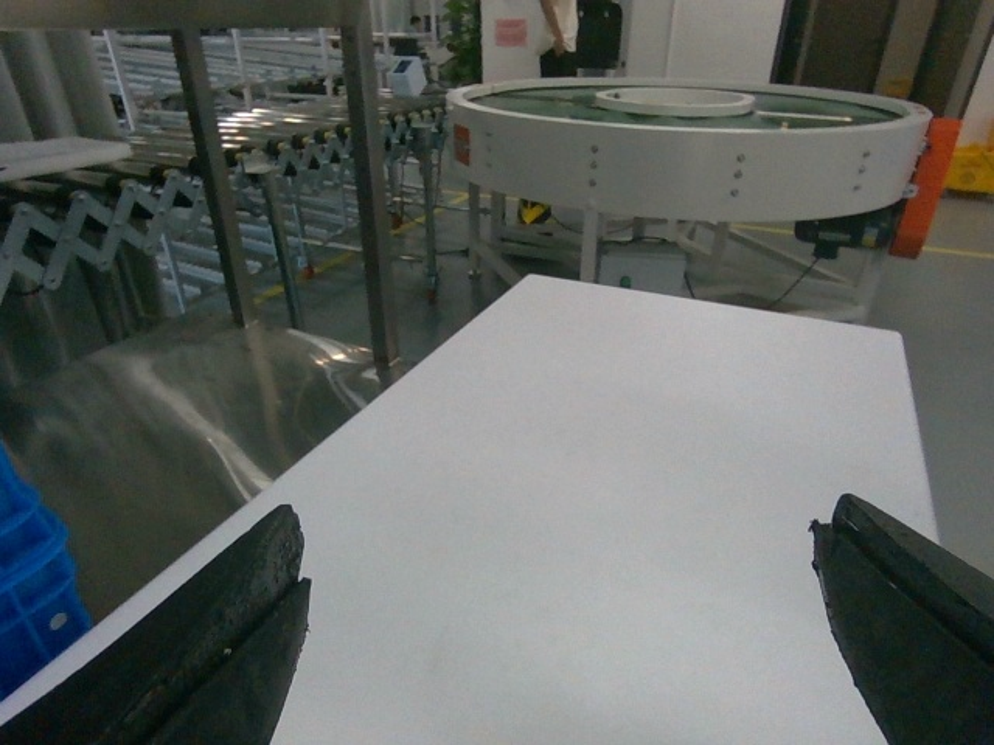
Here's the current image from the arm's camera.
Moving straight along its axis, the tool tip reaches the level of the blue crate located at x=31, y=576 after 194 mm.
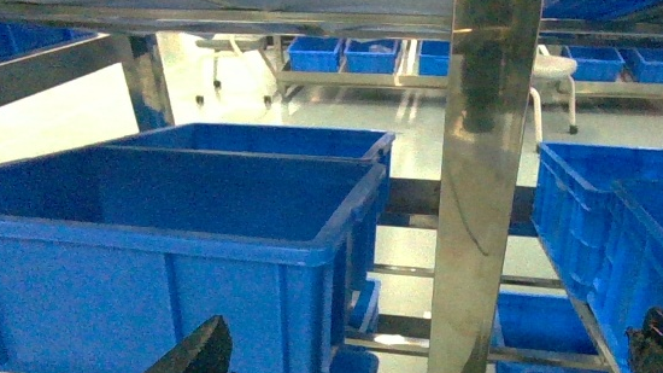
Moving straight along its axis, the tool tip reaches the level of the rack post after 150 mm.
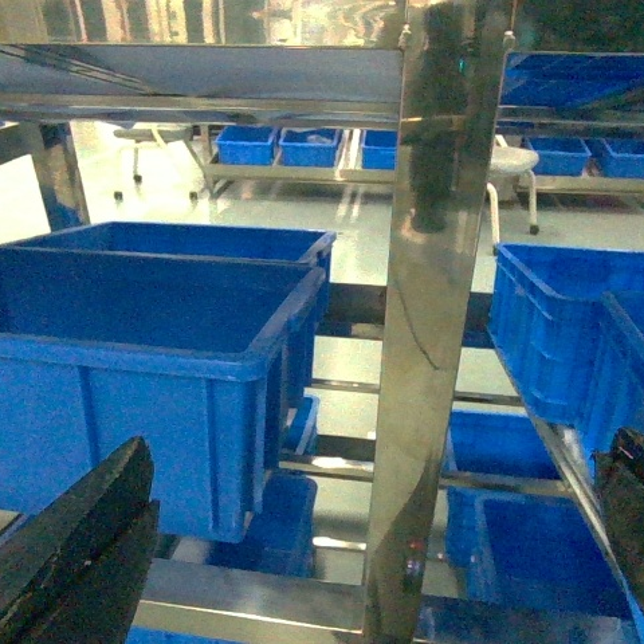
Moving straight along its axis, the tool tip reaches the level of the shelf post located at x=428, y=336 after 150 mm.
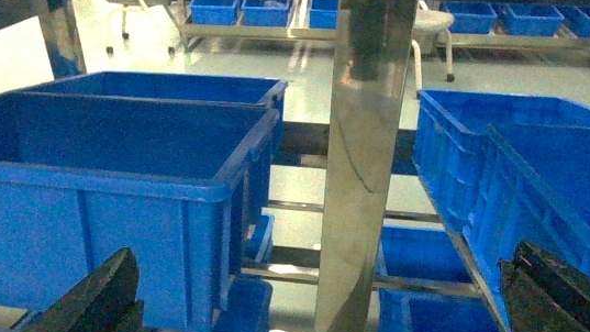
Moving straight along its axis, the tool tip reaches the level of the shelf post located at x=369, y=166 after 148 mm.
